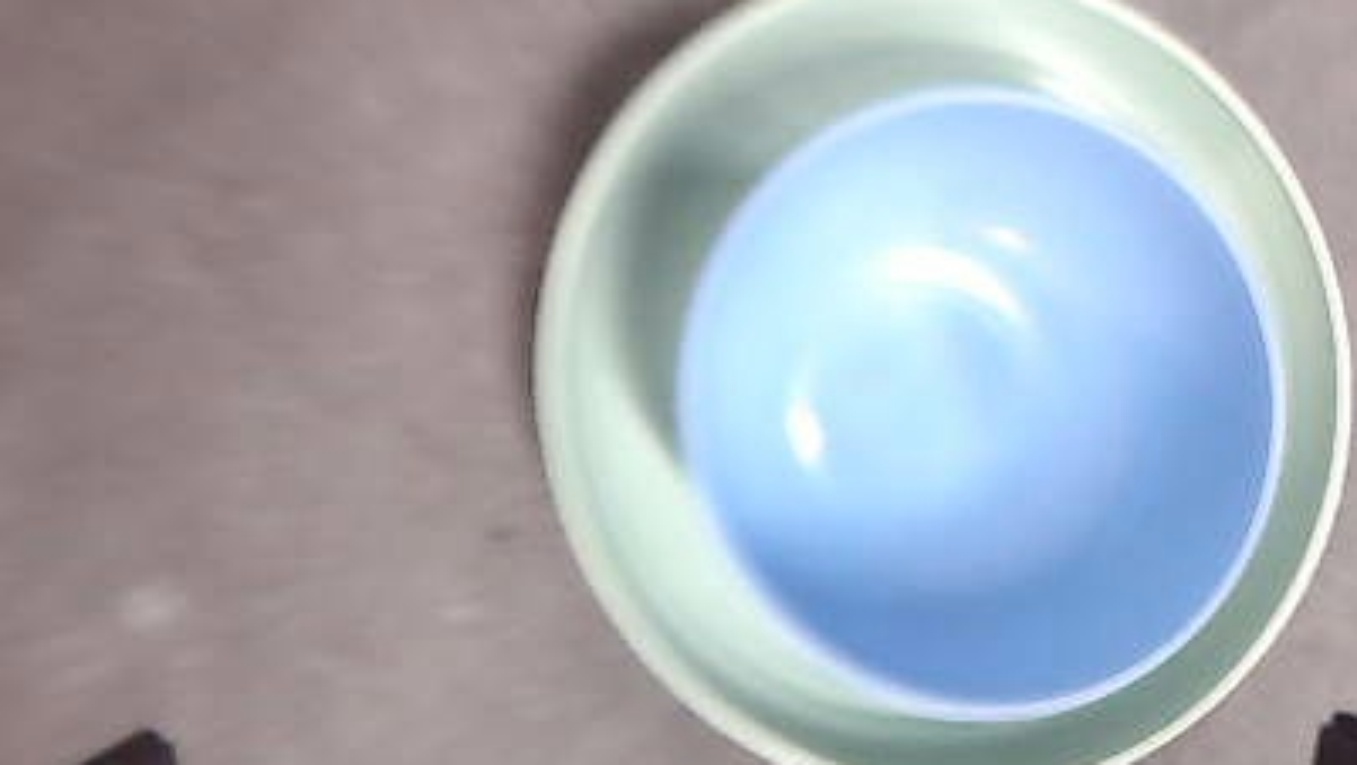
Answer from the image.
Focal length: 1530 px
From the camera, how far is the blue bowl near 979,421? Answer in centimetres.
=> 38.5 centimetres
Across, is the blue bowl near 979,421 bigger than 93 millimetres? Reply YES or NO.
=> YES
